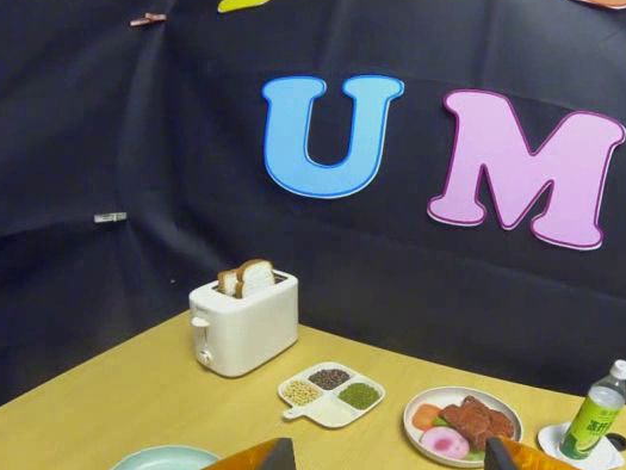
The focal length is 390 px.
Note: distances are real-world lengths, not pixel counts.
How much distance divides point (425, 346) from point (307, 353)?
25.8 centimetres

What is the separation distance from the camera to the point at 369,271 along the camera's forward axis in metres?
0.799

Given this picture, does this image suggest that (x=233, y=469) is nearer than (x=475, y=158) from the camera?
Yes

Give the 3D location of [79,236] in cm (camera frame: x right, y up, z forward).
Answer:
(-65.3, 2.5, 94.6)

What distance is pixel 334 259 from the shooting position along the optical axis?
0.830 meters

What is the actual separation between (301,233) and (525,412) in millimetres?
621

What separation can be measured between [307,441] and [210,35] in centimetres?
102.7

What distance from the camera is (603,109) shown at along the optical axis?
526 millimetres

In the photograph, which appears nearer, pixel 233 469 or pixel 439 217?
pixel 233 469

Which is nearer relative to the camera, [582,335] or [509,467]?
[509,467]

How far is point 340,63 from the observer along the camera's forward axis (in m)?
0.724

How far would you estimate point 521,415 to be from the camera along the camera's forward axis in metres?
0.557

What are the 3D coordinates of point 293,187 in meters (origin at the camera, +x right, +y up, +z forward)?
(-0.043, 0.115, 0.831)

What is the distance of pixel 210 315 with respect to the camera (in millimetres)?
672

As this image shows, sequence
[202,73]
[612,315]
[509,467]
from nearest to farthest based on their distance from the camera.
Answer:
[509,467] < [612,315] < [202,73]

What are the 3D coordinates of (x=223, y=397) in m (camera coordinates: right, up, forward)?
(-0.173, -0.321, 0.632)

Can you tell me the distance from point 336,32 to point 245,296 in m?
0.628

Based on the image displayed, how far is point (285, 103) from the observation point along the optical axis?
0.795 metres

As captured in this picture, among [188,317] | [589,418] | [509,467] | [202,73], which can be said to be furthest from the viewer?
[188,317]

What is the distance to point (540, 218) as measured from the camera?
62.2 cm

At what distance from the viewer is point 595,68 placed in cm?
51.4

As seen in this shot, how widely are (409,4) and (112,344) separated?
1272mm

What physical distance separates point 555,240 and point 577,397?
386mm
